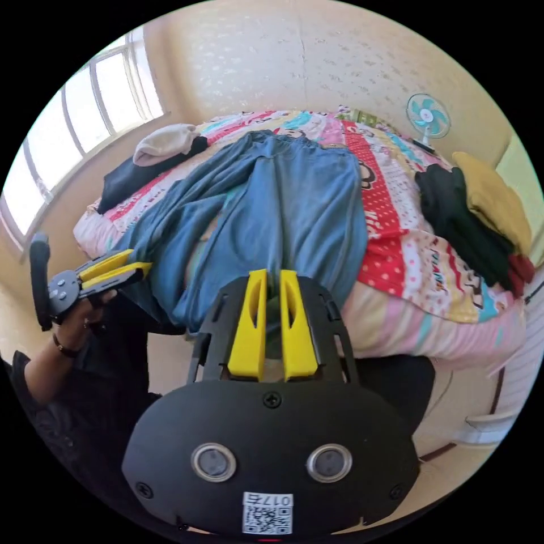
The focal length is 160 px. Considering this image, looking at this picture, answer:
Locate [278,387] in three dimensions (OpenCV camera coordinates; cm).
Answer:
(0.2, 4.0, 5.0)

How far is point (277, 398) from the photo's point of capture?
4.7 cm

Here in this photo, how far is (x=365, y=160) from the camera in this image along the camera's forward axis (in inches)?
15.26

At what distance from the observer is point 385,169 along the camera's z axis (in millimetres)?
359

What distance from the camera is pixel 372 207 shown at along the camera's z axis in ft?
0.853

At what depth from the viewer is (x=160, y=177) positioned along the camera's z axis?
46.4cm

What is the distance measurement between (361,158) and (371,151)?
0.461 ft

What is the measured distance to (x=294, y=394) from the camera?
4.8cm

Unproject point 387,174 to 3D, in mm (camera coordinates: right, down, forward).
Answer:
(354, -319, 343)

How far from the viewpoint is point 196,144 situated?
0.497 m

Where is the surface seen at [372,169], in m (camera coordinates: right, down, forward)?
(0.301, -0.328, 0.353)

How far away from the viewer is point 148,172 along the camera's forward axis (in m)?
0.436

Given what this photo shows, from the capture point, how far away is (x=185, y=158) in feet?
1.611
